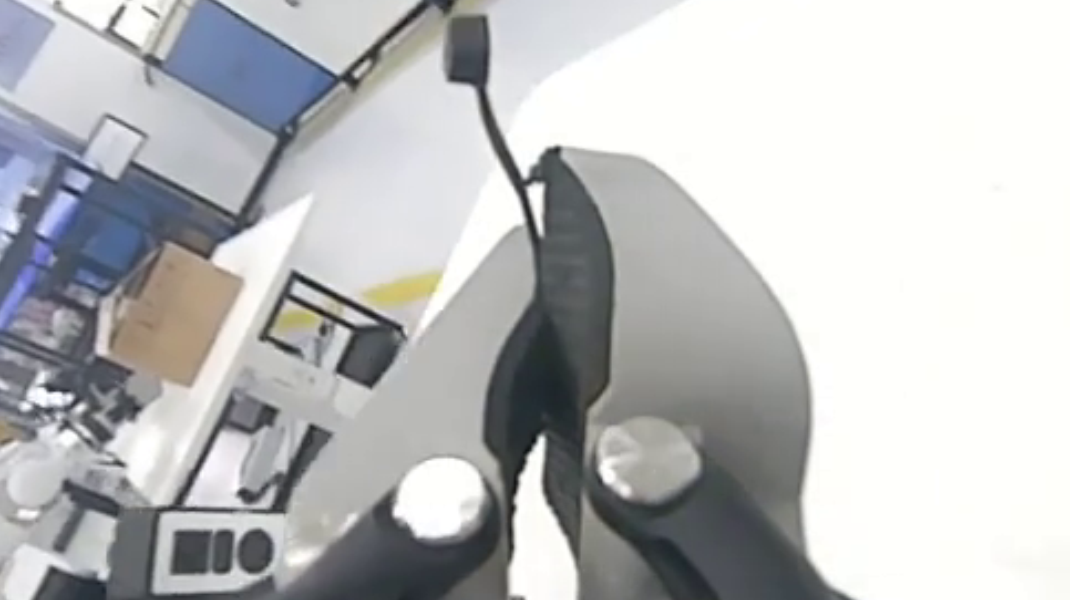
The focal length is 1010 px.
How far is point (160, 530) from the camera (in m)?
0.374
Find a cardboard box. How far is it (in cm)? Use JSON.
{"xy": [169, 313], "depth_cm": 178.7}
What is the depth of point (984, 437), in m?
0.330
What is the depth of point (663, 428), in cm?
8.8
